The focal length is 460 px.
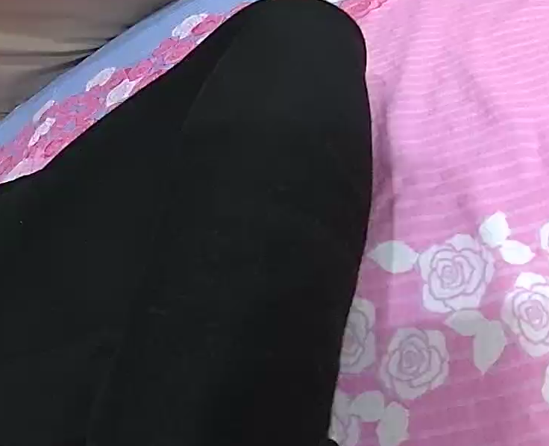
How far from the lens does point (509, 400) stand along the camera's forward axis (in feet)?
0.324

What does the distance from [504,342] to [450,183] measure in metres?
0.060

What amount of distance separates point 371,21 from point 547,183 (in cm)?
16.1

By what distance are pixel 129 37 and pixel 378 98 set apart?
0.344 m

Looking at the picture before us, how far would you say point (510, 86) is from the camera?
0.167 metres

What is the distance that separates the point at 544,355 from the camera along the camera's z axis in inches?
4.00

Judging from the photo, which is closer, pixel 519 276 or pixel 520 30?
pixel 519 276

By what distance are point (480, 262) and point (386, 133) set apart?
0.241 feet

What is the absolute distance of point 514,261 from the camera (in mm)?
122

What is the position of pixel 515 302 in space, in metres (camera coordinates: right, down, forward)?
(0.067, 0.019, 0.114)

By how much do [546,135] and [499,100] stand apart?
0.028 m

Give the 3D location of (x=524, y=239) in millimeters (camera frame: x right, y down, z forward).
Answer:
(76, 2, 125)

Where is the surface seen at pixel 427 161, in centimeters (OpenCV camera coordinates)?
(5.6, -2.3, 16.1)

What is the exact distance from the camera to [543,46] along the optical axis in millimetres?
174

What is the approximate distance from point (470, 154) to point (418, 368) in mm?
80

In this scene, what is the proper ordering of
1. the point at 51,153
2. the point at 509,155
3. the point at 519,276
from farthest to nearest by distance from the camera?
the point at 51,153 > the point at 509,155 > the point at 519,276

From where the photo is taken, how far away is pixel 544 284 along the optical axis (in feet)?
0.370

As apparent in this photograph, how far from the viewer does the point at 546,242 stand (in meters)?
0.121

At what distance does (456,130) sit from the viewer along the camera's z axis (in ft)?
0.540

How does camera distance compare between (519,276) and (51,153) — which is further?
(51,153)

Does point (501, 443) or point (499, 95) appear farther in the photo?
point (499, 95)

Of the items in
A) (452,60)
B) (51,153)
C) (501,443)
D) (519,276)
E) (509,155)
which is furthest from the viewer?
(51,153)

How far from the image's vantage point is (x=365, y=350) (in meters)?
0.126
